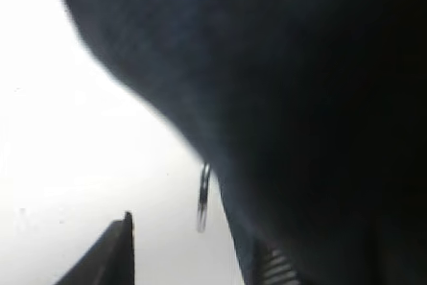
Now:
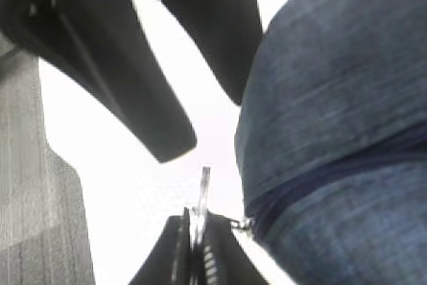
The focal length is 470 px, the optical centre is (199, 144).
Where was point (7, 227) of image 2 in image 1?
out of view
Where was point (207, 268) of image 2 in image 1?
on the gripper
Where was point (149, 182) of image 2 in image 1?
[54, 106]
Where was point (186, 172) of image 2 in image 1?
[102, 95]
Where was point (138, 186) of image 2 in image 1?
[41, 110]
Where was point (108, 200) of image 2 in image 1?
[2, 125]
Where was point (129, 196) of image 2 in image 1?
[27, 121]
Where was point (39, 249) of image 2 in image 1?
out of view
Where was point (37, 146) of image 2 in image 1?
out of view
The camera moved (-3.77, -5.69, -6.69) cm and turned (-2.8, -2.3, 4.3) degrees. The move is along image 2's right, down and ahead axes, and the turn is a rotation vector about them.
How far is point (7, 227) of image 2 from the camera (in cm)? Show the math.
Same point in image 1: out of view, so can't triangulate
Depth by eye: about 155.2 cm
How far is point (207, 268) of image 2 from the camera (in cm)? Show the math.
Same point in image 1: it moves with the camera, so can't triangulate
Depth by eye: about 9.2 cm
